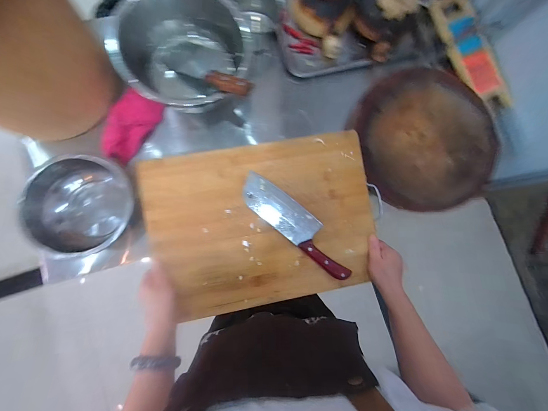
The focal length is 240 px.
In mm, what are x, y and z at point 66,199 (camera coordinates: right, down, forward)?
(-446, -14, 508)

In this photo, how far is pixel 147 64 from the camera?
1.807 ft

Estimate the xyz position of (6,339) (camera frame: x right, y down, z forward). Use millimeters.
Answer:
(-1623, 814, 1436)

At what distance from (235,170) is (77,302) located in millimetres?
1964

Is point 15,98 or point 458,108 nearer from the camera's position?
point 15,98

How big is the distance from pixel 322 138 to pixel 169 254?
382 millimetres

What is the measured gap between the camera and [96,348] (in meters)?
1.771

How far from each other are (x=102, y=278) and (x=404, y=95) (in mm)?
2179

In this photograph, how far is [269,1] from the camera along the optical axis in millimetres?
553

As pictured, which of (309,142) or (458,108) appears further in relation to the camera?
(458,108)

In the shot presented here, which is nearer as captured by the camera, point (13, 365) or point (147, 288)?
point (147, 288)

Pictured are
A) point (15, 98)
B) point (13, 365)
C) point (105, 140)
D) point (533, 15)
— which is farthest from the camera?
point (13, 365)

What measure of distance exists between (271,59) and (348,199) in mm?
429

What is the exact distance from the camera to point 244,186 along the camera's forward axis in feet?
1.540

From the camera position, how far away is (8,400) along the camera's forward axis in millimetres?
1426

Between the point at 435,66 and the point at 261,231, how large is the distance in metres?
0.670

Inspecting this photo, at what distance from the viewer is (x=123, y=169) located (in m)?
0.554

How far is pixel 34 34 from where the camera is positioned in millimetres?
353

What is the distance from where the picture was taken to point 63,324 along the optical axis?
1.643m

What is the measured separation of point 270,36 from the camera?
1.991ft

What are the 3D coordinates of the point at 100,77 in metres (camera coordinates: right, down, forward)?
(-0.364, -0.268, 0.494)

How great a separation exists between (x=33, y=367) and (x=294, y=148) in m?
2.229

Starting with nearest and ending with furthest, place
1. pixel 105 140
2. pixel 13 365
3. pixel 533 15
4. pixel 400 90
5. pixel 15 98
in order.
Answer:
1. pixel 15 98
2. pixel 105 140
3. pixel 400 90
4. pixel 533 15
5. pixel 13 365
